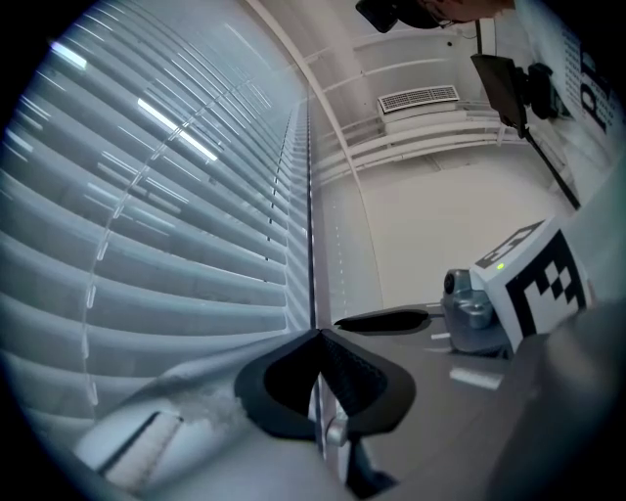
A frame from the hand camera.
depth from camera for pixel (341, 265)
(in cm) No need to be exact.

Estimated at 35cm.

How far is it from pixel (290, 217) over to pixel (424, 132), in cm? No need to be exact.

About 189cm.

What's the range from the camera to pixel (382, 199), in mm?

Estimated at 1591mm.

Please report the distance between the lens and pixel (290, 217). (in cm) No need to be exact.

The depth is 19cm.

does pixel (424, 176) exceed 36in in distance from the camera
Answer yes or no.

Yes.

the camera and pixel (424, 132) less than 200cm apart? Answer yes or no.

Yes.

